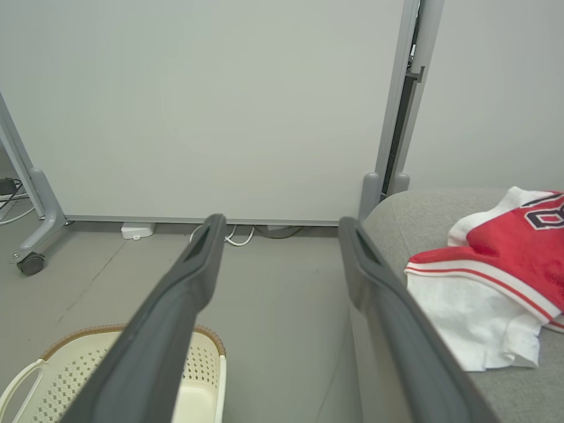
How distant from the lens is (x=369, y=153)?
2.355 ft

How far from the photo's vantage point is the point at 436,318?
25.3cm

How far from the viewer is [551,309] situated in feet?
0.693

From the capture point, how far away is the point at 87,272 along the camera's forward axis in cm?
78.5

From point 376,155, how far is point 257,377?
56.8cm

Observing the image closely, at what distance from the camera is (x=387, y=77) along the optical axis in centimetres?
61.9

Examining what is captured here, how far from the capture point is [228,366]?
569 millimetres

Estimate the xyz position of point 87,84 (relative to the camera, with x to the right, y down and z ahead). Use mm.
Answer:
(-458, -298, 660)

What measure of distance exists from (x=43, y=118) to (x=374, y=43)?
0.819 m

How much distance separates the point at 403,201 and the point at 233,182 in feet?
1.545

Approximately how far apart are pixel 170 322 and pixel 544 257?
0.288m

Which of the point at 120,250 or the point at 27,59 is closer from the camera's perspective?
the point at 27,59

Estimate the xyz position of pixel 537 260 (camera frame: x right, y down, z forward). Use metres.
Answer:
(0.208, 0.040, 0.225)

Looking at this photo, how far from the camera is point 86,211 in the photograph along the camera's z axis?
2.861ft

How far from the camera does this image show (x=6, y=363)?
570mm

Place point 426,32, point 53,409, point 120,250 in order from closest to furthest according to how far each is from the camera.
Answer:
point 53,409, point 426,32, point 120,250

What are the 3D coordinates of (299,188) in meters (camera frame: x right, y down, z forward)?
(0.047, -0.064, 0.785)

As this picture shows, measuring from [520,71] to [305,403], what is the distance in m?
0.801

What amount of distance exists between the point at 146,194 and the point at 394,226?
69.3 cm

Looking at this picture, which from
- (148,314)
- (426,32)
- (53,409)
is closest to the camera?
(148,314)

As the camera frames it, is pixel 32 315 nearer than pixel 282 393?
No

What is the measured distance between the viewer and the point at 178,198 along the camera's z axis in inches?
32.58

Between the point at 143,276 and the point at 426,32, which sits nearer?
the point at 426,32
